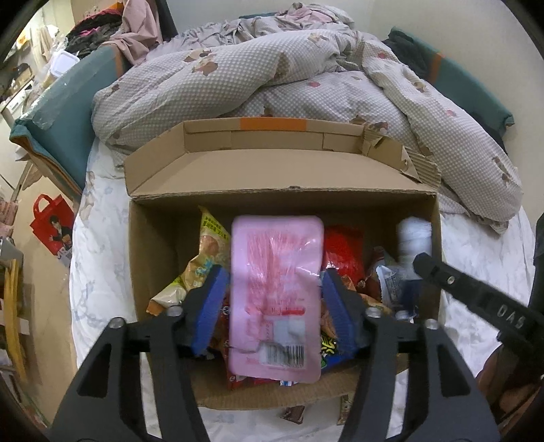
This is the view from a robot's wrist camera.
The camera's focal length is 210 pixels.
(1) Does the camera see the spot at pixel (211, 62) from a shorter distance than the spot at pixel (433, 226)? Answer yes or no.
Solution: no
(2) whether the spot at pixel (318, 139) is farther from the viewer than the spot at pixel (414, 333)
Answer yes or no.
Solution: yes
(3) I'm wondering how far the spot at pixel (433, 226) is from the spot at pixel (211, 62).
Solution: ~38.8 cm
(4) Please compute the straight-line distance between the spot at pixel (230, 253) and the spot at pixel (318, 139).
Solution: ~22.9 cm
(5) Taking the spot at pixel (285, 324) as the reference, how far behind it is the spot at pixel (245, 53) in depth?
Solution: ~12.5 cm
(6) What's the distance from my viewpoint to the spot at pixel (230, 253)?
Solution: ~16.3 cm
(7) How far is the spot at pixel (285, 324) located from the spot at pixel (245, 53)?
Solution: ~37.5 cm
